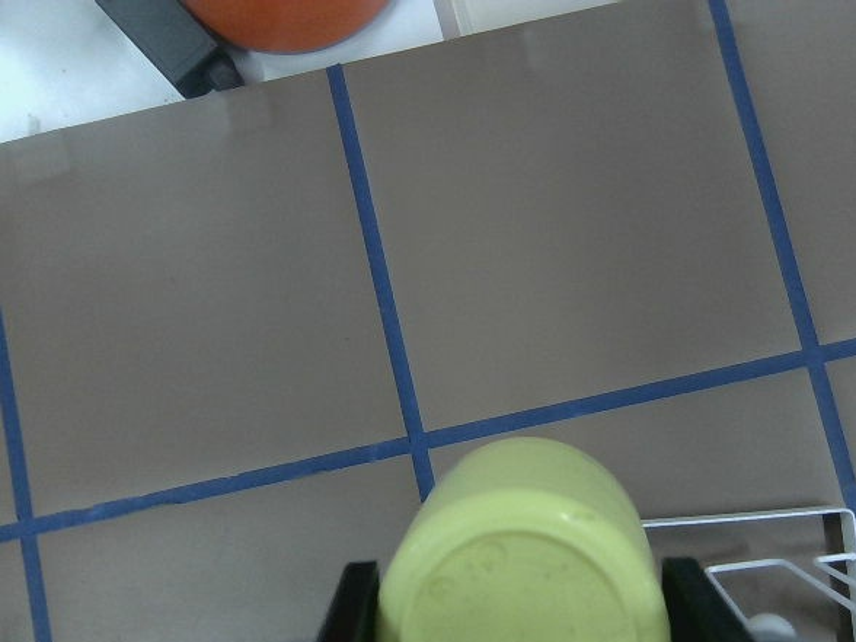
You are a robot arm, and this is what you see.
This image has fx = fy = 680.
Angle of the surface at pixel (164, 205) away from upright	90 deg
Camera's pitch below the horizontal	80 deg
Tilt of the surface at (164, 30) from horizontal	23 deg
